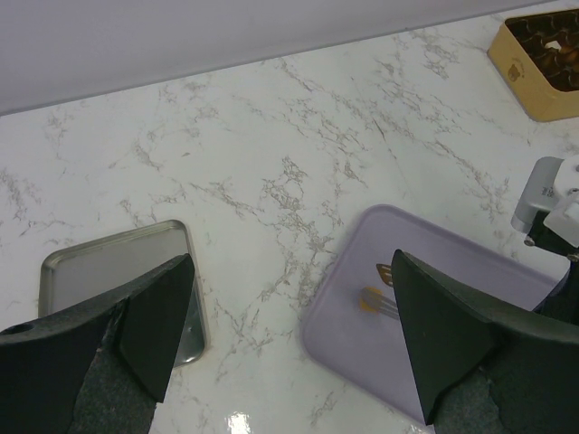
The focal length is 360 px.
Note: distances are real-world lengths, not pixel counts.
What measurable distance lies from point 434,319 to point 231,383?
33.5cm

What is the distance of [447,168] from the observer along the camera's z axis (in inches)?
19.95

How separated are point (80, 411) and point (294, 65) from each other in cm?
62.8

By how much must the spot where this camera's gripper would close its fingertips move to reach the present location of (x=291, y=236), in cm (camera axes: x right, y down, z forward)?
(-0.2, 0.5, 31.4)

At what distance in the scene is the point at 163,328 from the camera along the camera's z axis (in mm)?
115

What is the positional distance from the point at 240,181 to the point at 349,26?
1.246ft

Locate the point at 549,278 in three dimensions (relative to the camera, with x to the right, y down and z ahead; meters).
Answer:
(0.305, 0.073, 0.419)

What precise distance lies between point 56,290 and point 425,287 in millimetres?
472

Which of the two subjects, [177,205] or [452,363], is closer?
[452,363]

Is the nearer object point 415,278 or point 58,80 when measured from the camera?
point 415,278

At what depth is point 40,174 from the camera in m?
0.523

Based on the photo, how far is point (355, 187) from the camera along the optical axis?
1.627 feet

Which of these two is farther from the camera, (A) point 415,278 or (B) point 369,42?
(B) point 369,42

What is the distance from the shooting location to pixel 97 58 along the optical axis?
0.564 meters

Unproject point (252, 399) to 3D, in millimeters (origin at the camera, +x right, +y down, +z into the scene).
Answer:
(-44, 193, 375)

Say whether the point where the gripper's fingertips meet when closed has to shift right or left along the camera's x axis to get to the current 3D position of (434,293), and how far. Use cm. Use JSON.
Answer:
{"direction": "right", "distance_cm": 4.3}

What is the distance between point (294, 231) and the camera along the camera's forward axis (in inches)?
18.40

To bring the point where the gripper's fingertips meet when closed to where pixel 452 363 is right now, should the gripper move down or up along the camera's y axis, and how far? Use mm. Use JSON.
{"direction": "down", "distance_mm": 20}

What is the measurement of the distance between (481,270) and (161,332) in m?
0.420

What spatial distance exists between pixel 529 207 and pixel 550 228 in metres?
0.014

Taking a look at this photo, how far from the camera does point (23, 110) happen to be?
1.984 ft

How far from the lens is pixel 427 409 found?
0.362 ft

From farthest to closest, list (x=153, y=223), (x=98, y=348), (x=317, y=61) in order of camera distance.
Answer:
(x=317, y=61), (x=153, y=223), (x=98, y=348)

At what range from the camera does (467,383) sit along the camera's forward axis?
0.278 feet

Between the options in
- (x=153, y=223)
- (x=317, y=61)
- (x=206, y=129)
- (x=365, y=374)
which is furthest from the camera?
(x=317, y=61)

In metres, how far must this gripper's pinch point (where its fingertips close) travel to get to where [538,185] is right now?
0.137

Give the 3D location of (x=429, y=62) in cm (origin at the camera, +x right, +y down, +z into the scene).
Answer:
(23.5, -27.1, 61.3)
